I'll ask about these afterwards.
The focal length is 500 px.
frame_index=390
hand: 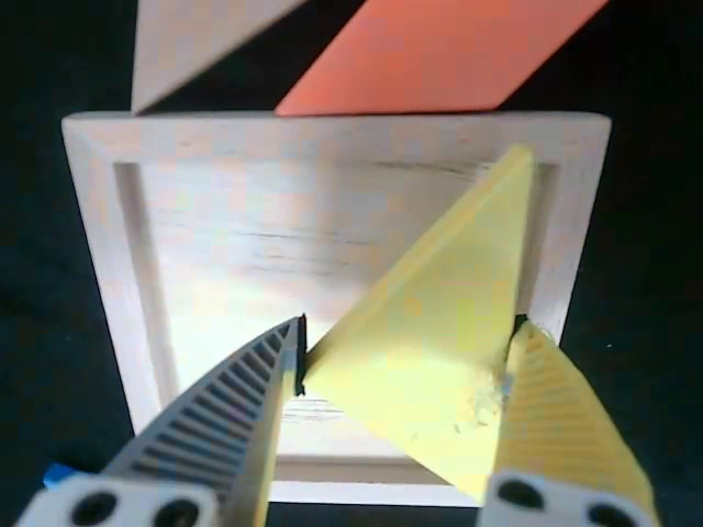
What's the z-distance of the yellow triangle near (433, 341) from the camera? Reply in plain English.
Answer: Maybe 0.113 meters.
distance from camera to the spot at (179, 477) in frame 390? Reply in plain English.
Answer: Its depth is about 0.079 meters.
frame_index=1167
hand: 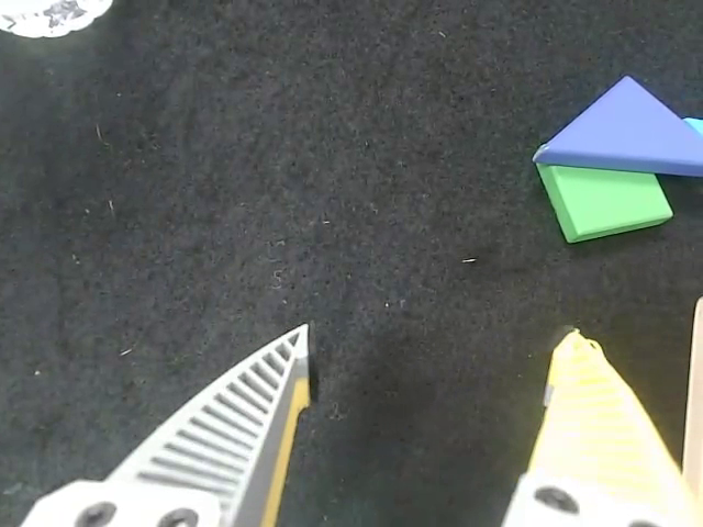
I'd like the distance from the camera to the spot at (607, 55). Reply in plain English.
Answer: The camera is 0.194 meters from the spot at (607, 55).
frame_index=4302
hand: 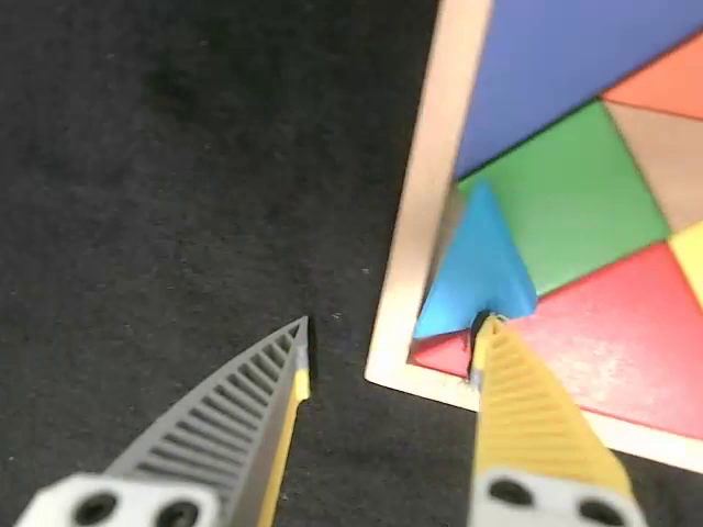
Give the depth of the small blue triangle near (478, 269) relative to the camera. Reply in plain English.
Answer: The depth is 0.129 meters.
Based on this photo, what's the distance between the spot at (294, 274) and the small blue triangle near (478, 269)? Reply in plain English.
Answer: ~0.052 meters
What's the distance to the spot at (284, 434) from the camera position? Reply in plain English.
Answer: I'd say 0.104 meters.
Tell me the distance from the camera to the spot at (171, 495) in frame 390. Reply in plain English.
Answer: About 0.070 meters.
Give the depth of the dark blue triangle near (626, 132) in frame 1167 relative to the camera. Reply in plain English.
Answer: Close to 0.165 meters.
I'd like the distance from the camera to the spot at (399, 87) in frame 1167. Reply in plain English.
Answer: It's about 0.188 meters away.
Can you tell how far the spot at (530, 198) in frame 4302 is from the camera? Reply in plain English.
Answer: Roughly 0.122 meters.
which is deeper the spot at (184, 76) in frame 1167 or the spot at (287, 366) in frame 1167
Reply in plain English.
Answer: The more distant is the spot at (184, 76) in frame 1167.
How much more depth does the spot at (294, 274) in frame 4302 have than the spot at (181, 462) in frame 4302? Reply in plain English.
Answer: Depth difference is 0.066 meters.
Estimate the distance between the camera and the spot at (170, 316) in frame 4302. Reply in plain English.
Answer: The spot at (170, 316) in frame 4302 sits about 0.162 meters away.
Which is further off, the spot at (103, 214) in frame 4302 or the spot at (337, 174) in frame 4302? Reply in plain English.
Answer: The spot at (103, 214) in frame 4302 is more distant.
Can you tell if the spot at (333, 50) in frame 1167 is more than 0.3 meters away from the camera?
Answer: No
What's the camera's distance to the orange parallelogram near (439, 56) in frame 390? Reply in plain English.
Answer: The orange parallelogram near (439, 56) in frame 390 sits about 0.108 meters away.
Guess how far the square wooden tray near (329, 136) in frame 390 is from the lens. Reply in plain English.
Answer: Maybe 0.114 meters.
